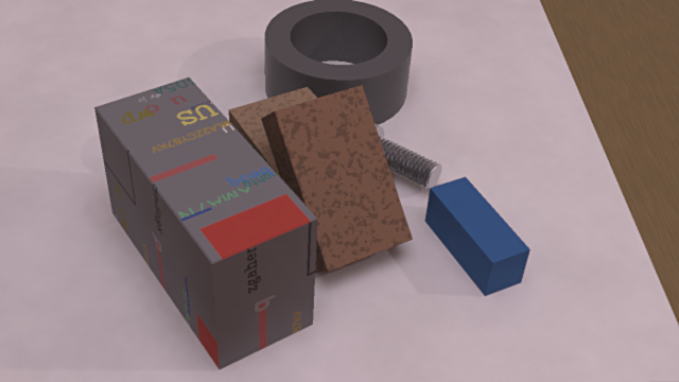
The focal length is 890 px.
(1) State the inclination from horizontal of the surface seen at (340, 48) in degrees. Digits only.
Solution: 90
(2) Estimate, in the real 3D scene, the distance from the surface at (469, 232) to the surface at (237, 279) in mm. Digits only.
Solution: 165
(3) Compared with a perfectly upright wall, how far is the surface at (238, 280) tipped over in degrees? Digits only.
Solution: 0
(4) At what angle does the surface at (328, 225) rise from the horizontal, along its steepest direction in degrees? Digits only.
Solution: 45
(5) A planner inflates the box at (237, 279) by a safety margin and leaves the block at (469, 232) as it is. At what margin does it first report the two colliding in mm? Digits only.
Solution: 109
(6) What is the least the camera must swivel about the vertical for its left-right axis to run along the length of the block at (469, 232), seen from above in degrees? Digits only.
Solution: 63
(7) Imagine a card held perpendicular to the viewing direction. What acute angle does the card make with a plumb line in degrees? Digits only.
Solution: 42
